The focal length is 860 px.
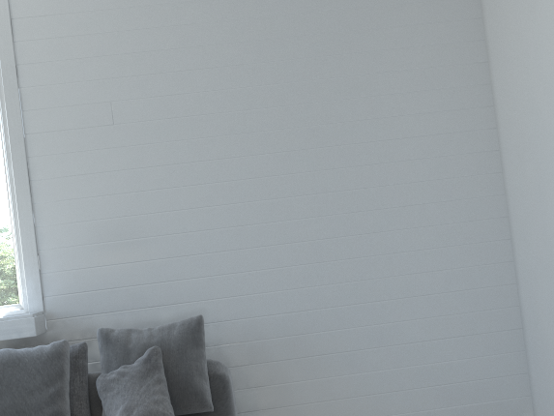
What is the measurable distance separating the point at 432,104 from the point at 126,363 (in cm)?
257

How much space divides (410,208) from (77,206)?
2141mm

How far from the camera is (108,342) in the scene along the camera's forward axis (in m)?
5.01

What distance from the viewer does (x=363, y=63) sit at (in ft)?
18.5

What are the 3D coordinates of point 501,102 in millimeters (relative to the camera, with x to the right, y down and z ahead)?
(1445, -682, 5511)

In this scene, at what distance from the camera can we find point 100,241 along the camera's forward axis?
546 centimetres

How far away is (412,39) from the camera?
5663mm

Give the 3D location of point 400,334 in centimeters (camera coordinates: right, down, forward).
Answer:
(81, 82, 555)

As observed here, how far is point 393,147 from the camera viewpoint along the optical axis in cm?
561

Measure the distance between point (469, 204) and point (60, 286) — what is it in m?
2.69

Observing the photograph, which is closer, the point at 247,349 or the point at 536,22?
the point at 536,22

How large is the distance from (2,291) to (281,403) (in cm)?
192

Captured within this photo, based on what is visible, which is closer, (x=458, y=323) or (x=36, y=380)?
(x=36, y=380)

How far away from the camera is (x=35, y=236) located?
5433mm

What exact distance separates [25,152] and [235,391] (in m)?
2.02

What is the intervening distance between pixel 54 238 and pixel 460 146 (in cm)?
269

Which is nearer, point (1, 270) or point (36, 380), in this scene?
point (36, 380)

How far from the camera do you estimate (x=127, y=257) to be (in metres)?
5.47

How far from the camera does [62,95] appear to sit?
5503mm

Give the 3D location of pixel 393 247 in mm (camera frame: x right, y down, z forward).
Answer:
(758, 256, 5576)

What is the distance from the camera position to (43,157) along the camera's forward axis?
5475 millimetres
